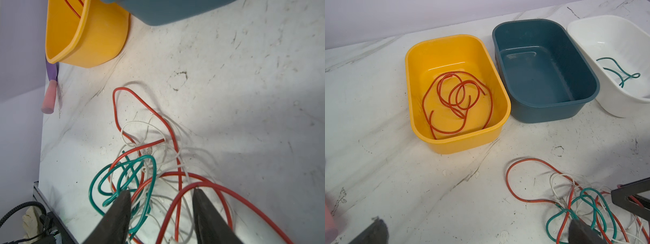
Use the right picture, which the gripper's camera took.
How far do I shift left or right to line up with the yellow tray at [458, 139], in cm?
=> 2.9cm left
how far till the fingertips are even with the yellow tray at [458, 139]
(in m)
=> ~0.169m
